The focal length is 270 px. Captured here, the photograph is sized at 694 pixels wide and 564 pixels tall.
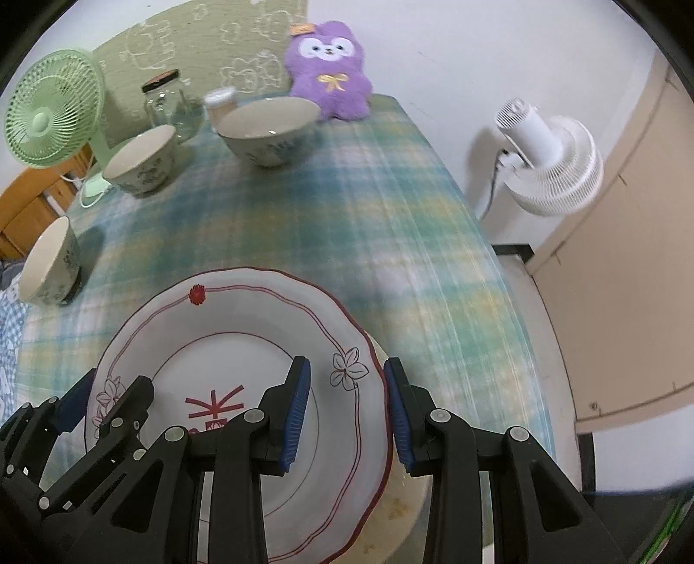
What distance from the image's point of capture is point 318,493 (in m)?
0.096

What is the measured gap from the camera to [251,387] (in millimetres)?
136

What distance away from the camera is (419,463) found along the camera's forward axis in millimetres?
63

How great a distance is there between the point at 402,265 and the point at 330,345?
145 millimetres

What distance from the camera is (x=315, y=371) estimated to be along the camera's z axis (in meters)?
0.128

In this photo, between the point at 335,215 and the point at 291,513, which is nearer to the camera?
the point at 291,513

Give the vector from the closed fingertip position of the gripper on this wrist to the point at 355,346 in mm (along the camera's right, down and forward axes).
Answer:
(4, -14, -12)

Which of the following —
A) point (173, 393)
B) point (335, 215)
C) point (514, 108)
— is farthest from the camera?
point (514, 108)

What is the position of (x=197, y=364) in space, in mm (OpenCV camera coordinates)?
(-90, 41, 142)

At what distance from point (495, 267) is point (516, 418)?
0.153m

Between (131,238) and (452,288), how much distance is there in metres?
0.377

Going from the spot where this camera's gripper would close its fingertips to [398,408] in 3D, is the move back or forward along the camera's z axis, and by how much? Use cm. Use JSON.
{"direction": "back", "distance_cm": 4.2}

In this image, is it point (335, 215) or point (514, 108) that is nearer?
point (335, 215)

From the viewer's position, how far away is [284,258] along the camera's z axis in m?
0.243

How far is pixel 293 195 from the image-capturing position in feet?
0.927

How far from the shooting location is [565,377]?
0.889 metres

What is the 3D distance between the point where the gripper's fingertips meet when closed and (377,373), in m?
0.025

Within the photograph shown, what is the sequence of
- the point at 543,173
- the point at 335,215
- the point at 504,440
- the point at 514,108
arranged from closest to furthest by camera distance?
the point at 504,440 < the point at 335,215 < the point at 514,108 < the point at 543,173

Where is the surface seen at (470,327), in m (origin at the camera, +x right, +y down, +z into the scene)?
(0.111, 0.027, 0.218)

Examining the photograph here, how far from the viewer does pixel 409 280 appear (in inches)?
9.34

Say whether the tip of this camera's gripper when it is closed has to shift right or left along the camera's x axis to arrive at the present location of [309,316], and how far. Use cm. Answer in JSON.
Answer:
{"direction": "left", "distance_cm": 1.9}

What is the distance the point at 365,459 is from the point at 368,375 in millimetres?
35

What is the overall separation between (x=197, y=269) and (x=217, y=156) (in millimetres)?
207

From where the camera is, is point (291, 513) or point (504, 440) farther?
point (291, 513)

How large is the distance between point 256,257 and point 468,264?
209mm

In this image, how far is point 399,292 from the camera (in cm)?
23.2

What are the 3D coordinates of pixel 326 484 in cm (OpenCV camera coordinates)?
(-0.8, 8.3, 9.7)
